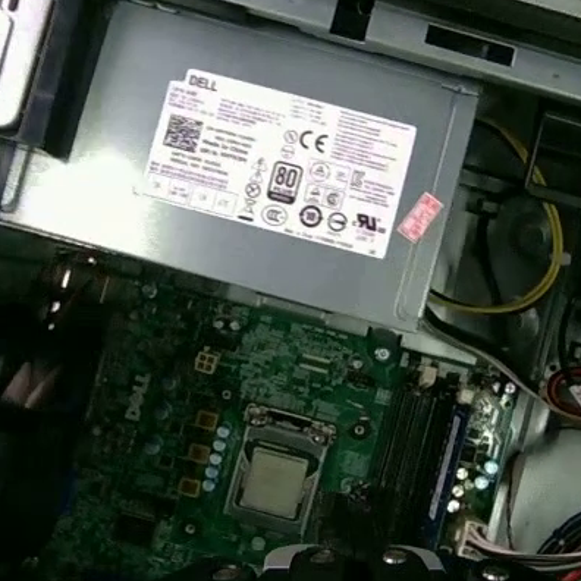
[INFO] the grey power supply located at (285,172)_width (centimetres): 8
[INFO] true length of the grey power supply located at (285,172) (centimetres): 11
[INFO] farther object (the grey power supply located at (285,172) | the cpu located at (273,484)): cpu
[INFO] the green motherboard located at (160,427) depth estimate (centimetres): 31
